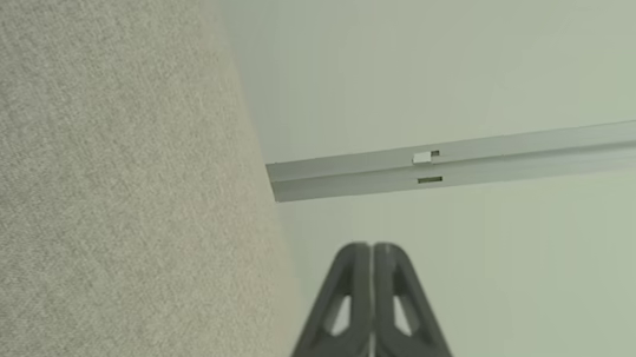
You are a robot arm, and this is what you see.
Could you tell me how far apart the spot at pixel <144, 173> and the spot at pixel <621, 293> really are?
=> 79.4cm
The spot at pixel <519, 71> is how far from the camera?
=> 71.3cm
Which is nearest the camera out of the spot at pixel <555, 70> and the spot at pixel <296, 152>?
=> the spot at pixel <555, 70>
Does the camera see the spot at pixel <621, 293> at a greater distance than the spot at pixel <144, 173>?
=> yes
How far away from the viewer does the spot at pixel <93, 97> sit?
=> 24.6cm
